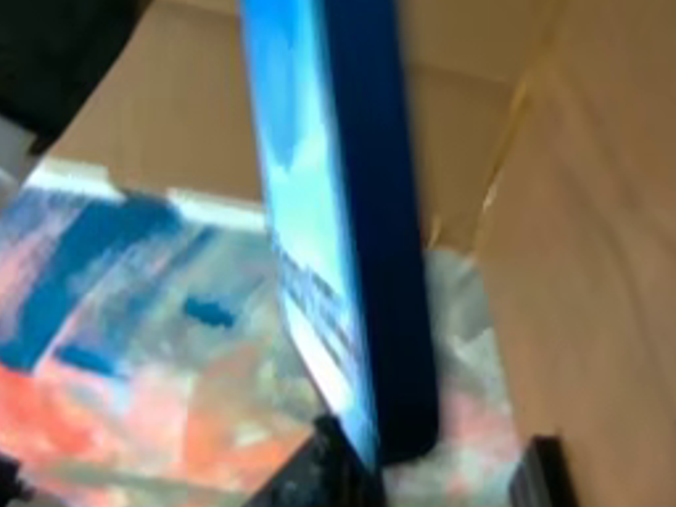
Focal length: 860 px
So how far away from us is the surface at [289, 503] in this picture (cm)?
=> 7.9 centimeters
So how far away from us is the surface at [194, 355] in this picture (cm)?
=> 112.1 centimeters
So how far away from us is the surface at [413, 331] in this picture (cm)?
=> 7.7 centimeters
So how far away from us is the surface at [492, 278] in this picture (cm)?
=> 87.7 centimeters
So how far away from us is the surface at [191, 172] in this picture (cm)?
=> 94.0 centimeters
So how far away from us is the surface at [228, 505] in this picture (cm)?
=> 125.3 centimeters
